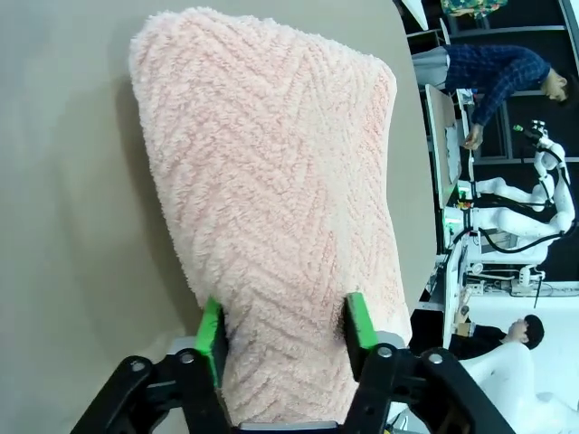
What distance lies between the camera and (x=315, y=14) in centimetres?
28.2

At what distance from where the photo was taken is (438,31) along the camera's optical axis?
10.602 ft

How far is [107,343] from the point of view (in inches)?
4.85

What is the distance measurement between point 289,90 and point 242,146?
3.3cm

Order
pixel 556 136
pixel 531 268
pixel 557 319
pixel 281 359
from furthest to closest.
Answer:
pixel 556 136
pixel 557 319
pixel 531 268
pixel 281 359

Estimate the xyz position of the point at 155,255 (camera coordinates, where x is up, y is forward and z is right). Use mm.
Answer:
(-16, 148, -64)

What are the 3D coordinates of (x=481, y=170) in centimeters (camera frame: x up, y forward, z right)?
(68.1, 378.5, 255.0)

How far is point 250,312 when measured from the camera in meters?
0.127

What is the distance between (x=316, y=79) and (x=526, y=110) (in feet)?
14.421

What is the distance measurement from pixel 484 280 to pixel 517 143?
196.3 cm

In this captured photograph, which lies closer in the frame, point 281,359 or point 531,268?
point 281,359

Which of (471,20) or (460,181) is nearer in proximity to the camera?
(460,181)

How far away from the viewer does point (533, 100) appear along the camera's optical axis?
3047mm

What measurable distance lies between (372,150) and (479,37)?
14.734 feet

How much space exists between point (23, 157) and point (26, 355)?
0.078 m

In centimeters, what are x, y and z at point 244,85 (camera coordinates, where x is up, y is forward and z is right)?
(5.3, 11.9, -1.7)

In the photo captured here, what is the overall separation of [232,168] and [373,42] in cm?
41.1

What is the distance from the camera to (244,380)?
0.129 metres

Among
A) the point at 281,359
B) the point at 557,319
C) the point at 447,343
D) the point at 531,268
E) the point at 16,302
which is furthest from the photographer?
the point at 557,319

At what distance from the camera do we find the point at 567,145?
2886mm

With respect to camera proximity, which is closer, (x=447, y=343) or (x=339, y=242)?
(x=339, y=242)

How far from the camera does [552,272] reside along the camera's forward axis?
10.946ft

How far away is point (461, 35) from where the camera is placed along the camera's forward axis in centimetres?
334.3
